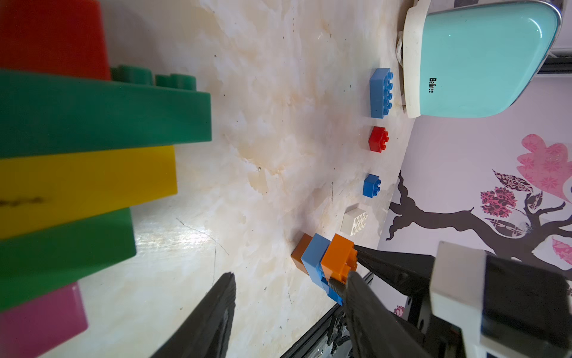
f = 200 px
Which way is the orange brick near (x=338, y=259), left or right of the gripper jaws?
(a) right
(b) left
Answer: (a)
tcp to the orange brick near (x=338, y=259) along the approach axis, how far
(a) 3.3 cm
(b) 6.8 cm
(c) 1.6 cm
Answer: (b)
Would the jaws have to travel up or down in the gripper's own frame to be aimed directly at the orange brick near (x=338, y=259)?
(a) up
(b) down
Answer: (b)
